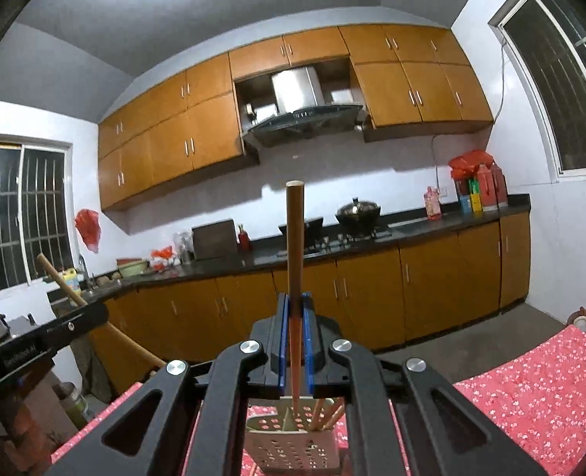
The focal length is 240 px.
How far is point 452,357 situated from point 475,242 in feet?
2.419

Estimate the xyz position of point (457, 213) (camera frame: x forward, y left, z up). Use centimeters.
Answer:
(157.2, -130.0, 19.9)

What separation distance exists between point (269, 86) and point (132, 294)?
2004 mm

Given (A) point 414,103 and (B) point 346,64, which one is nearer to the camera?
(A) point 414,103

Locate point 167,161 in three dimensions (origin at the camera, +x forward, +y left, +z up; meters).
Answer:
(1.654, 1.002, 0.608)

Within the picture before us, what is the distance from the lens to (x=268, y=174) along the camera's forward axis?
1.929 metres

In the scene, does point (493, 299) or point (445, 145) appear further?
point (445, 145)

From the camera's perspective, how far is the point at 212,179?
2.006 meters

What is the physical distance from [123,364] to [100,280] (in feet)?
2.794

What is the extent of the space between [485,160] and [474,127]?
12.21 inches

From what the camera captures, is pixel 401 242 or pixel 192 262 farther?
pixel 192 262

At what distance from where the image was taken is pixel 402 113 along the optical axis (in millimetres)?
1377

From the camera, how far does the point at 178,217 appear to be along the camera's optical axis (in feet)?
6.867

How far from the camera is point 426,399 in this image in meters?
0.047

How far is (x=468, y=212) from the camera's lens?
4.895ft

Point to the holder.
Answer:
(292,449)

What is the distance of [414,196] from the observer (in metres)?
1.767

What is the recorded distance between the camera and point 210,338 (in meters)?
1.530
